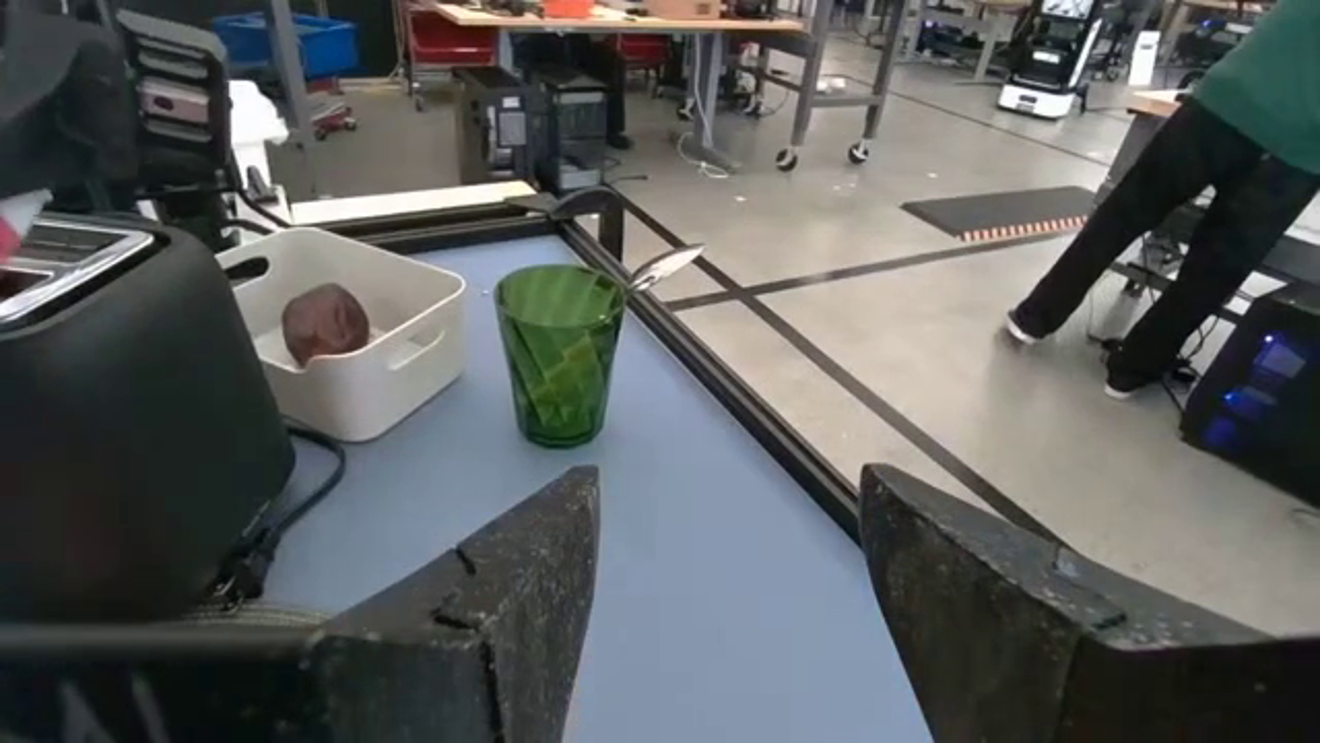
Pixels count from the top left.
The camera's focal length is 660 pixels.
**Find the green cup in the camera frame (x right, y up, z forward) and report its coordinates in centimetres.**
(-7.7, 5.4, 48.2)

